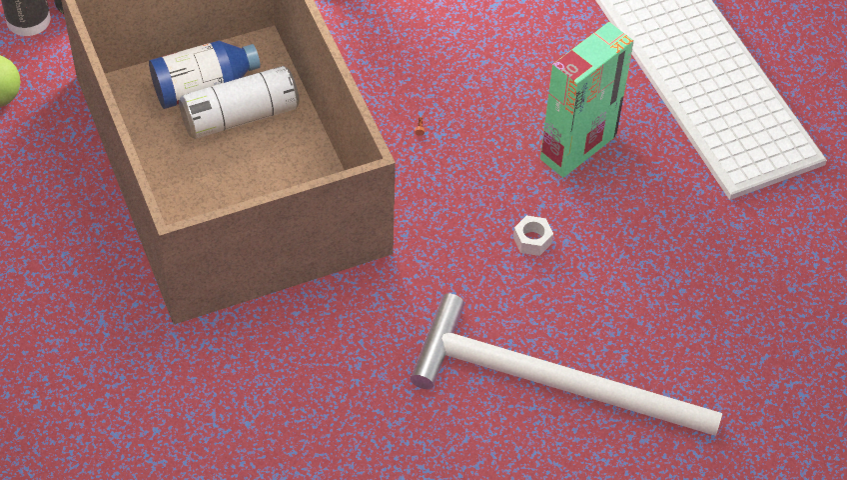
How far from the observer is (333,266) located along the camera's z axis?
2.033m

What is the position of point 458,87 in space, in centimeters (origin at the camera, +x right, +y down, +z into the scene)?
(4.3, -18.5, 220.5)

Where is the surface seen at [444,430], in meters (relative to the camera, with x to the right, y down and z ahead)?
(0.023, 0.202, 1.933)

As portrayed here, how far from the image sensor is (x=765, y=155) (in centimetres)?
214.0

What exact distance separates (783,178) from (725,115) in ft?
0.350

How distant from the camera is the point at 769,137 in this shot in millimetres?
2152

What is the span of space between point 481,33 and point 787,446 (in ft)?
2.148

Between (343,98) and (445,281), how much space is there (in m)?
0.235

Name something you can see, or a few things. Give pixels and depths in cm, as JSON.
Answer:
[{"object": "can", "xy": [239, 102], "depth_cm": 211.8}, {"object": "keyboard", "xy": [716, 92], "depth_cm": 219.0}]

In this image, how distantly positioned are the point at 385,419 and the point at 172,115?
48.2 cm

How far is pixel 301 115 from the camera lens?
2170 mm

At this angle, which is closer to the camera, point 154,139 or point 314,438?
point 314,438

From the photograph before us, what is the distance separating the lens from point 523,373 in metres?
1.955

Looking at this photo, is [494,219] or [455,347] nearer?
[455,347]

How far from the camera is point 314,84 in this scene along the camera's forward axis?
7.016ft

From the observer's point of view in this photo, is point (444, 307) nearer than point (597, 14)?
Yes

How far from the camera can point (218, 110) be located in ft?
6.929

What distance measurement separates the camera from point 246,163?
6.976 feet
